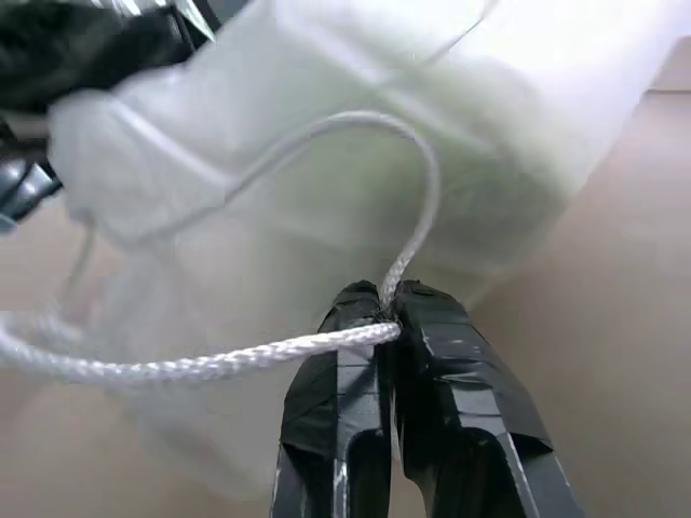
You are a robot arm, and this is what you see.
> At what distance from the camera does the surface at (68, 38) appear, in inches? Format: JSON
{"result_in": 5.8}
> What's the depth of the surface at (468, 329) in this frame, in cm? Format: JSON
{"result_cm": 6.9}
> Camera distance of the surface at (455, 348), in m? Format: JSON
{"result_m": 0.064}
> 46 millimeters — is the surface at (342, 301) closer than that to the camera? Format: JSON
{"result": false}
